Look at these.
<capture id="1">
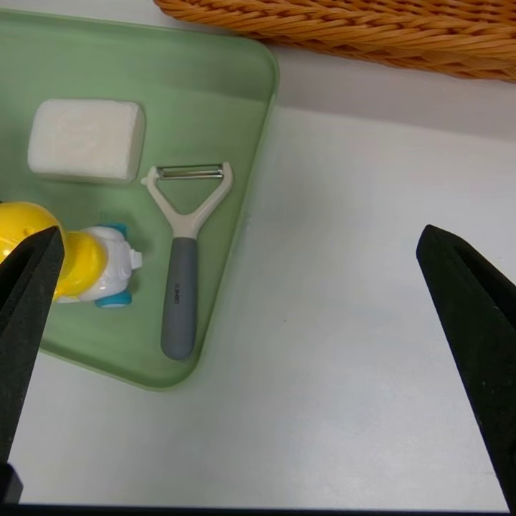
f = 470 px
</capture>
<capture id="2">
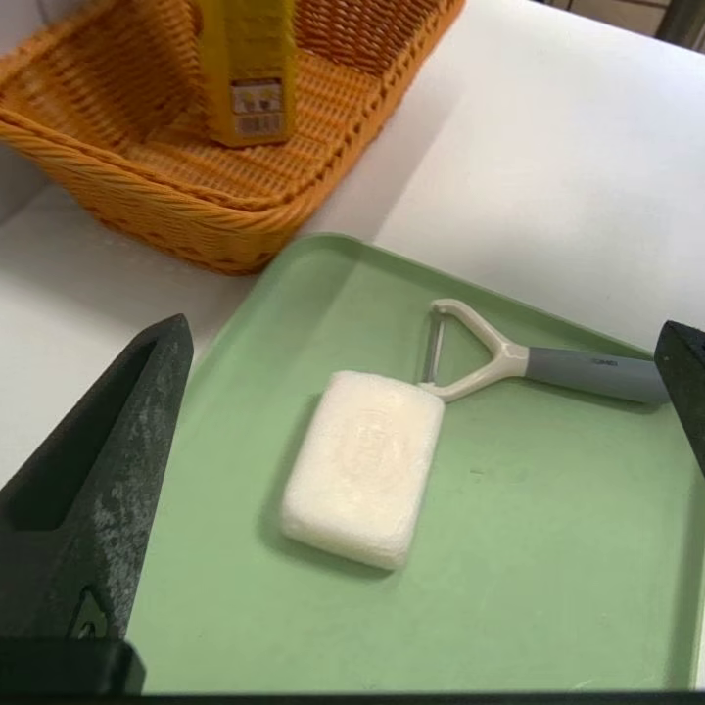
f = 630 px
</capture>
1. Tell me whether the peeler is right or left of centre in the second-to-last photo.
left
